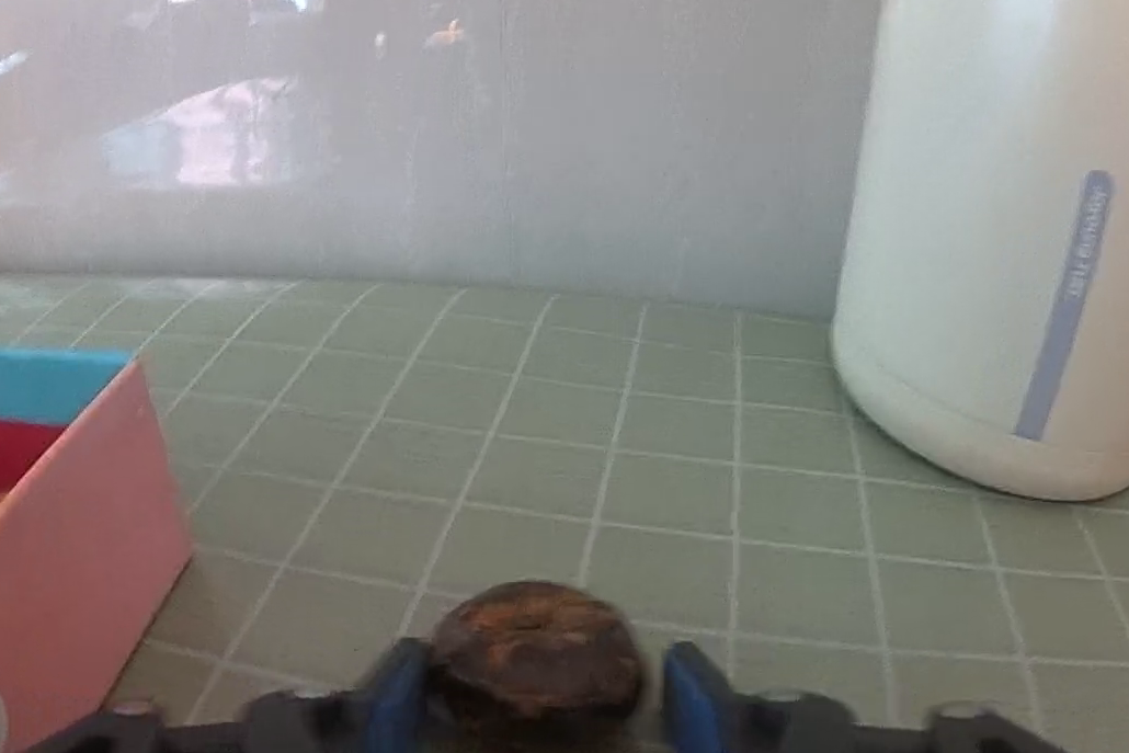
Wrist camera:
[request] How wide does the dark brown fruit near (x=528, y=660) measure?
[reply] 3.4cm
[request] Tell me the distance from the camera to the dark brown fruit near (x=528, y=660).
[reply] 12.6cm
